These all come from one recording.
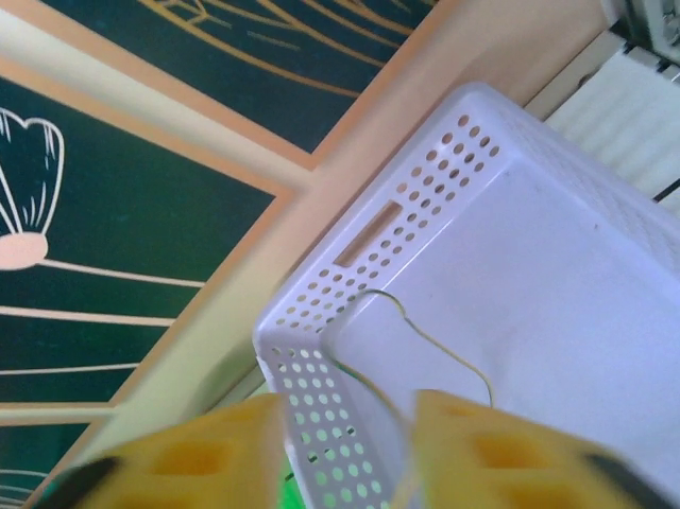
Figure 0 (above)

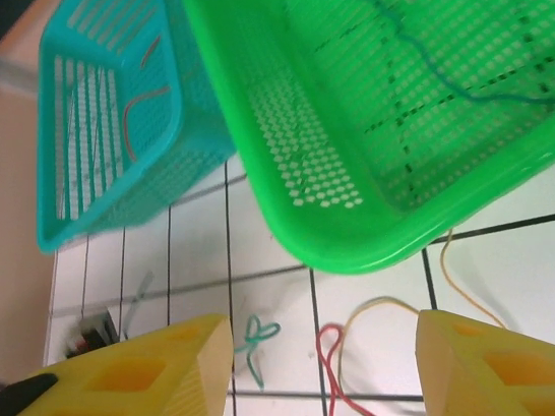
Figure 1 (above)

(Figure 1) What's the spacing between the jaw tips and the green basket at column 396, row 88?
My estimate: 25.8 cm.
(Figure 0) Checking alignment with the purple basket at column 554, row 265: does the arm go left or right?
Right for the purple basket at column 554, row 265.
